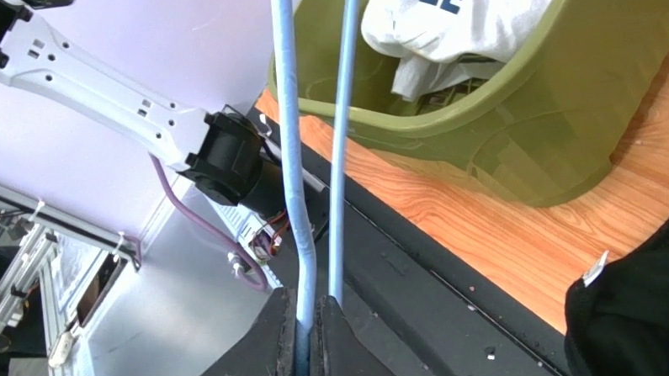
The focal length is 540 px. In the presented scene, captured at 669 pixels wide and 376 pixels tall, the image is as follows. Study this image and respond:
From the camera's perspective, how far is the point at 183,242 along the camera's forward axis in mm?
823

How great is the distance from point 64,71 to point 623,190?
481 mm

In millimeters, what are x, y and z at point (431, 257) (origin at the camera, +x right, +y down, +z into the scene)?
(87, 64, 493)

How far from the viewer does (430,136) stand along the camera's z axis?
339 mm

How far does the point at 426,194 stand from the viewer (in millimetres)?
532

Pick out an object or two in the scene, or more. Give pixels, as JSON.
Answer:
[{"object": "hanger", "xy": [284, 121]}]

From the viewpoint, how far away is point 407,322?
1.552ft

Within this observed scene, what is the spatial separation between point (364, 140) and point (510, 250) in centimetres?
14.8

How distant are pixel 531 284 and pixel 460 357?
0.079m

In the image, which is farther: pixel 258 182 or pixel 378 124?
pixel 258 182

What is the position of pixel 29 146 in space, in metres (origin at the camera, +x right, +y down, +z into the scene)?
(-0.451, -0.061, 0.785)

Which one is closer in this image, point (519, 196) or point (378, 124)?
point (378, 124)

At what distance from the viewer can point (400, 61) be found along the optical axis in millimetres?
579

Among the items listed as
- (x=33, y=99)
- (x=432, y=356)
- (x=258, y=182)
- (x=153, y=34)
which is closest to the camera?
(x=432, y=356)

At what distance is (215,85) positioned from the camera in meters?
0.903

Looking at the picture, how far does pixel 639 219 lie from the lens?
38.6cm

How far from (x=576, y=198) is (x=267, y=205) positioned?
34.4 cm

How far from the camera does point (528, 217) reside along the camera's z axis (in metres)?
0.446
